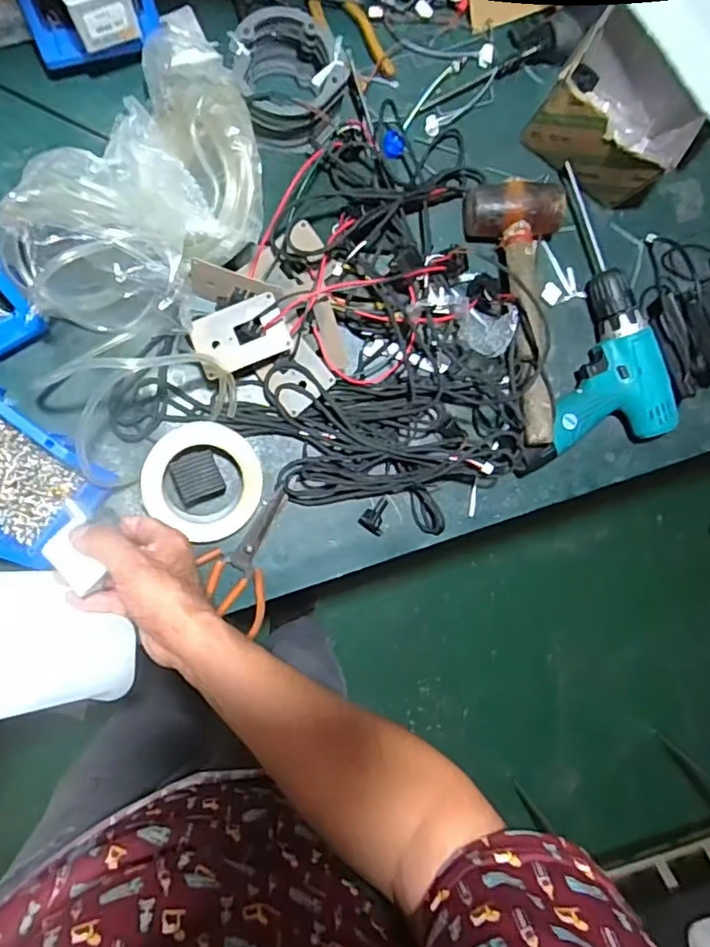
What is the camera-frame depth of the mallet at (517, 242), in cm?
61.3
